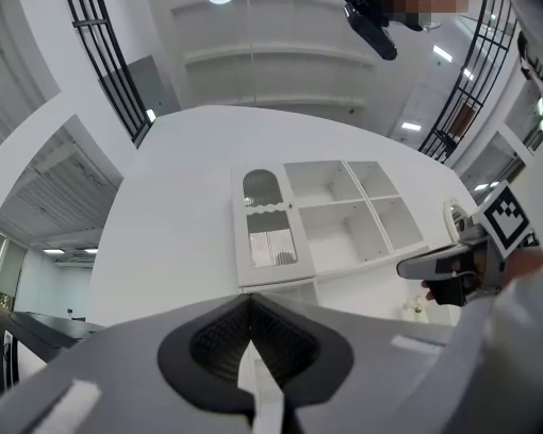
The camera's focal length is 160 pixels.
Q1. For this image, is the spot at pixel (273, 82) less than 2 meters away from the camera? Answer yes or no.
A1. no

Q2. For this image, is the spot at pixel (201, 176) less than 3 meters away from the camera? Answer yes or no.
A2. yes

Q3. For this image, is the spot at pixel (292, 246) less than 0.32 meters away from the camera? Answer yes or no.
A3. no

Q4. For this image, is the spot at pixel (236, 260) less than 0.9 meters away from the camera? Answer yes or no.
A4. yes

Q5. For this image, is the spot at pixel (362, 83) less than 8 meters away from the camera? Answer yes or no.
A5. yes

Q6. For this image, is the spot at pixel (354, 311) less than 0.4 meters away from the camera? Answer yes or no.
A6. no

